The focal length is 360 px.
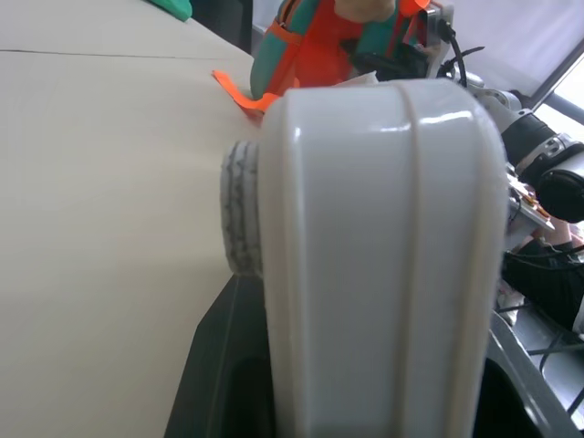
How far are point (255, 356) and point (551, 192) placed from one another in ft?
1.28

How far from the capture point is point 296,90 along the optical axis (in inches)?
2.63

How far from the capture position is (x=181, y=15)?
2.127 feet

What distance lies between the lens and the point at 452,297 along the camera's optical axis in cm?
6.3

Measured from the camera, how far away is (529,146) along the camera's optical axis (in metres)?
0.38

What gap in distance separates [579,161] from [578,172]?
21mm

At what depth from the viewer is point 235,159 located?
6.5 cm

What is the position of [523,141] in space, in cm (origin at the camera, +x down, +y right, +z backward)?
(-8.5, 25.0, -38.2)

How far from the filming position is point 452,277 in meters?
0.06

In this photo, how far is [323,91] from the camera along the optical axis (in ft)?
0.22

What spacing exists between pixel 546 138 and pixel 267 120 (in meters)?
0.42

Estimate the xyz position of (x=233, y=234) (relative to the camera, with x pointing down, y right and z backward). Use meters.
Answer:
(0.002, -0.010, -0.064)

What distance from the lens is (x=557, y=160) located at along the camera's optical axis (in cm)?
36.4

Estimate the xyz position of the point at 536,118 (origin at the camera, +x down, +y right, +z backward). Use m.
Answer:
(-0.112, 0.267, -0.387)

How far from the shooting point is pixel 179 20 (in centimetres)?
64.0
